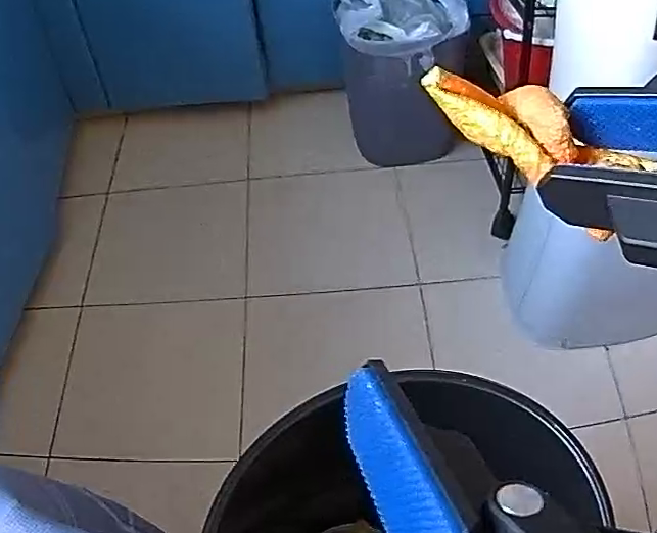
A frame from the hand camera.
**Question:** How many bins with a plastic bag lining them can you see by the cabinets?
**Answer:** Just one

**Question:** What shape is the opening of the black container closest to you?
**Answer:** Its opening is round.

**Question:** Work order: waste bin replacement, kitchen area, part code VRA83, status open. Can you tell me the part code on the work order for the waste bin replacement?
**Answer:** VRA83

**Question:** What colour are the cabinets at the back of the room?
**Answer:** The cabinets are blue.

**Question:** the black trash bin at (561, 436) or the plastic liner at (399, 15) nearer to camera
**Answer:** The black trash bin

